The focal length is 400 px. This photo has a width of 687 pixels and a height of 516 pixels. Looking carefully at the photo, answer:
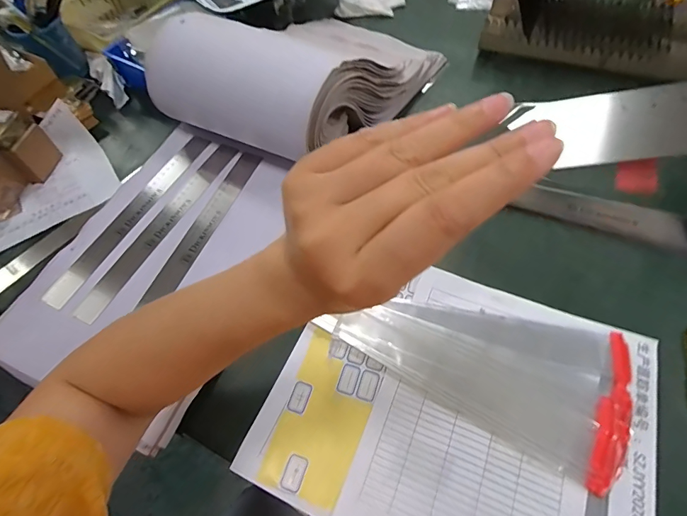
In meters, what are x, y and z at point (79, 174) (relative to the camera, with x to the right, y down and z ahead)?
(-0.394, -0.124, 0.600)

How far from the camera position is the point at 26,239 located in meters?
0.560

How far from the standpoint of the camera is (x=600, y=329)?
440mm

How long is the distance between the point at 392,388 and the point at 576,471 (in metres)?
0.184

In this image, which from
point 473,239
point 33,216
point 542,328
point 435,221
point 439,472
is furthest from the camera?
point 33,216

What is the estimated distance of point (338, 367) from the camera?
17.37 inches

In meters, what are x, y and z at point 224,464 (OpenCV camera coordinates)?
(-0.336, 0.582, 1.133)

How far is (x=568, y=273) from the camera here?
0.486m

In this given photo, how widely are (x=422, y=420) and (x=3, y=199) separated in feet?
2.115

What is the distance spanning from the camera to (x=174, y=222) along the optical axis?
516 mm

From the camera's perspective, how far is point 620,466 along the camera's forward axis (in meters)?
0.373

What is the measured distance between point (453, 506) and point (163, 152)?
0.572 metres

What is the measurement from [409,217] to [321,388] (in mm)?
331

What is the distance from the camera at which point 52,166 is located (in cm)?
64.2

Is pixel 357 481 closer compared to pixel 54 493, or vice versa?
pixel 54 493

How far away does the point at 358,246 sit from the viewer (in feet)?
0.492

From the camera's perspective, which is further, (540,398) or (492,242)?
(492,242)

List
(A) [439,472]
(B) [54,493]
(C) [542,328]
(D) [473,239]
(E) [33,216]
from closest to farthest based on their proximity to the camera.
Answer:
(B) [54,493]
(A) [439,472]
(C) [542,328]
(D) [473,239]
(E) [33,216]

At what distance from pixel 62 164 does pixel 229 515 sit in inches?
22.32

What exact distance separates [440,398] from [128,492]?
0.972 m

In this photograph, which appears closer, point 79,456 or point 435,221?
point 435,221

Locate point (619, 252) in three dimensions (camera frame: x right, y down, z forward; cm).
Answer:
(33.4, -0.6, 48.7)

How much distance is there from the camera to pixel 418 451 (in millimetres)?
394
